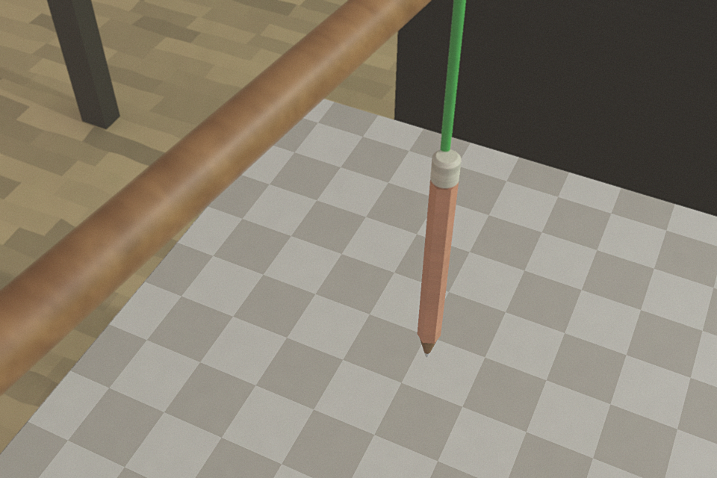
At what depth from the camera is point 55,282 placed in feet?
0.39

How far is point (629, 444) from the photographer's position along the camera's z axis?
21.84 inches

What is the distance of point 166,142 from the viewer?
2.08 metres

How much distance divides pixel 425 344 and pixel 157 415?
32.7 centimetres

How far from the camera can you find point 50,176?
6.558 feet

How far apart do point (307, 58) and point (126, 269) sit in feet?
0.17

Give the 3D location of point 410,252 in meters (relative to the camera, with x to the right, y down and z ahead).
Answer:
(0.039, 0.010, 0.666)

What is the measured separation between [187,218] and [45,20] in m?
2.52

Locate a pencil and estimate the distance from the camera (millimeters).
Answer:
(438,245), 253 millimeters

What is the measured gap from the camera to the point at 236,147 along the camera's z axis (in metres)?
0.14

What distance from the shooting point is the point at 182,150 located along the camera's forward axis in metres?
0.14

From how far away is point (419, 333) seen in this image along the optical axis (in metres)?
0.29

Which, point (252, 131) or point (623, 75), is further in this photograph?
point (623, 75)

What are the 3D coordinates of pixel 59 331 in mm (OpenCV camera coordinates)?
(-41, 13, 120)

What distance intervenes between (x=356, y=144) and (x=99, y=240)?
63.2 centimetres

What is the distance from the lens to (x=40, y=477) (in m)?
0.54

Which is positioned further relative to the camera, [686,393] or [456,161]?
[686,393]

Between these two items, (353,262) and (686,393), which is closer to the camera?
(686,393)
